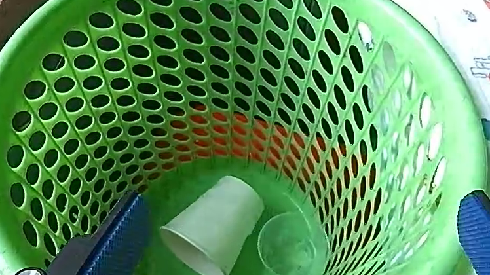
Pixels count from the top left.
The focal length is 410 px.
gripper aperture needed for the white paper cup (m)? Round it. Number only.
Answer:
0.06
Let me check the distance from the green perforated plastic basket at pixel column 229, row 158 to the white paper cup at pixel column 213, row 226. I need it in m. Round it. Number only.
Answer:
0.10
